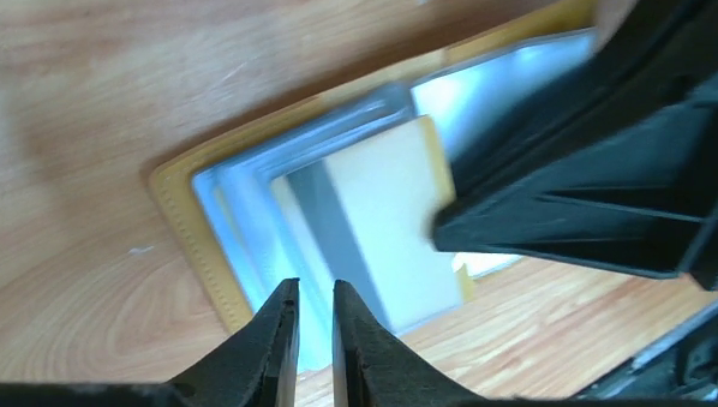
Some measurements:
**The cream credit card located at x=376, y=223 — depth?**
Approx. 17.8 centimetres.

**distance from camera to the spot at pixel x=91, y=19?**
Approx. 13.4 centimetres.

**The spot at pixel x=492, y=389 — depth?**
Approx. 28.4 centimetres.

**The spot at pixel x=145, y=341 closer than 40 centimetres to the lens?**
Yes.

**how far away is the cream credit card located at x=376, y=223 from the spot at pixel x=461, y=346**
Approx. 11.3 centimetres.

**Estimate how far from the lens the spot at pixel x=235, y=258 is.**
Approx. 17.1 centimetres.

